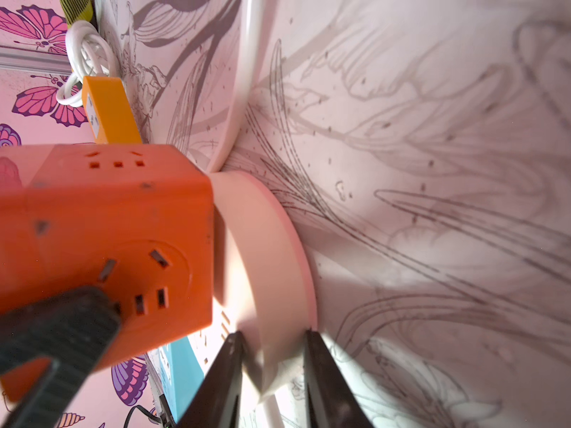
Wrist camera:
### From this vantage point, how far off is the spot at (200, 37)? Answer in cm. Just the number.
13.1

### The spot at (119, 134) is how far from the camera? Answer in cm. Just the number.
22.8

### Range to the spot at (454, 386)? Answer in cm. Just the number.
6.9

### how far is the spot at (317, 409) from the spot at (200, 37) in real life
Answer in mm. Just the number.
169

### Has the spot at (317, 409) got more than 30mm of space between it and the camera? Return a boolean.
True

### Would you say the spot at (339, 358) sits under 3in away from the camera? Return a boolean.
False

